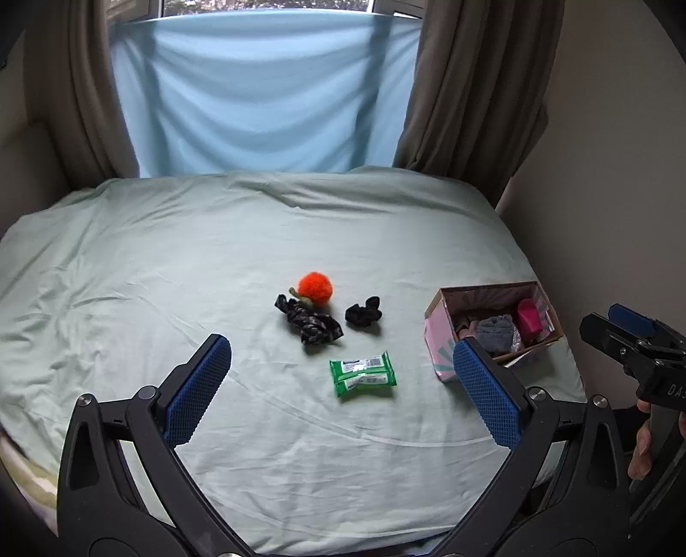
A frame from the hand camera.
Could you estimate how far the pompom at (315, 288) is from the camera? Roughly is fine. Tell me briefly. Answer: Close to 52 cm.
Could you estimate how far the bed at (215, 257) is from the camera? Roughly is fine. Tell me briefly. Answer: Close to 60 cm.
Could you estimate how far point (282, 477) is from the camera? Roughly is fine. Tell me briefly. Answer: Close to 32 cm.
Could you estimate how far point (285, 258) is from the camera? Roughly is fine. Tell me briefly. Answer: Close to 63 cm.
